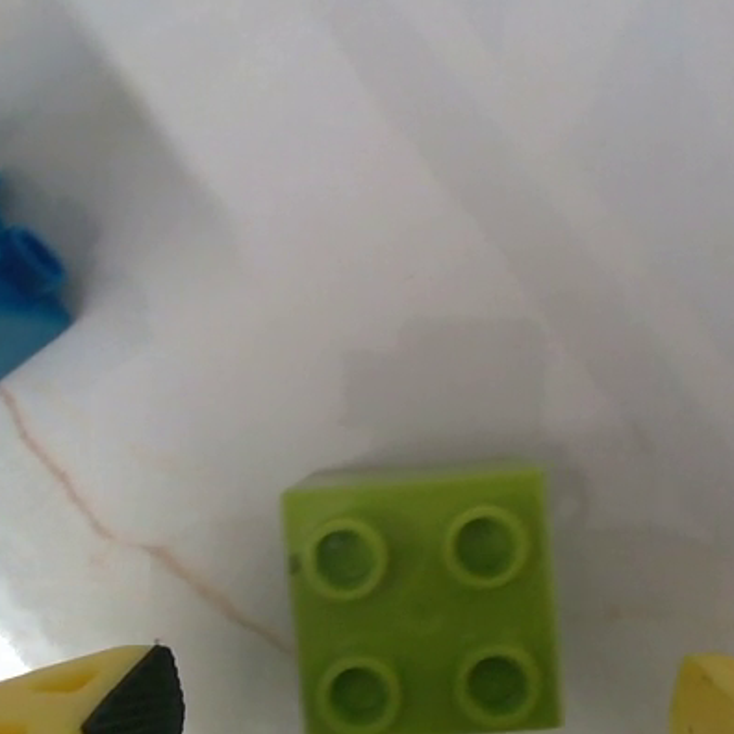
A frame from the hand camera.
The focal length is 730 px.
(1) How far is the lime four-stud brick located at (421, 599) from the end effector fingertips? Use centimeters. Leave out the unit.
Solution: 1.5
